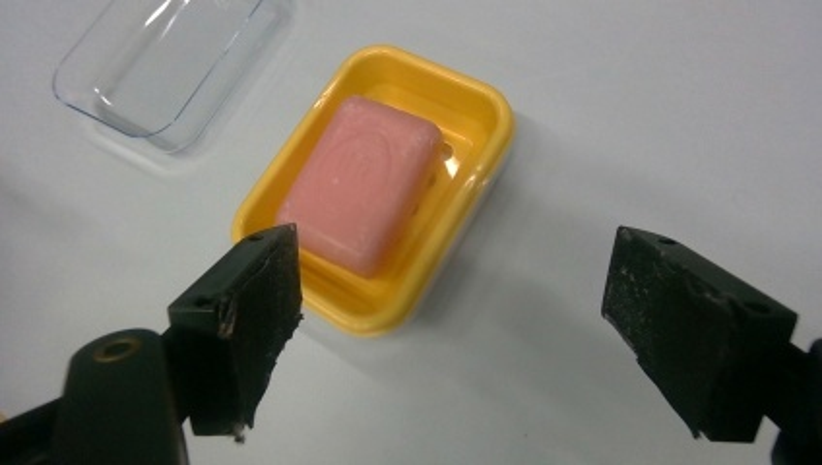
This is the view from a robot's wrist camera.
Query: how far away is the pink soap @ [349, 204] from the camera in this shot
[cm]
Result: 18.3 cm
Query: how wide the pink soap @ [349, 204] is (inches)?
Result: 2.1 in
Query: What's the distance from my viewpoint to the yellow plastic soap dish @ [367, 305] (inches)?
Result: 7.3 in
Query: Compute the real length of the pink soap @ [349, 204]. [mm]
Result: 76 mm
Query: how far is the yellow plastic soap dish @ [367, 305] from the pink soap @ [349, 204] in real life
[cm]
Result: 4.5 cm
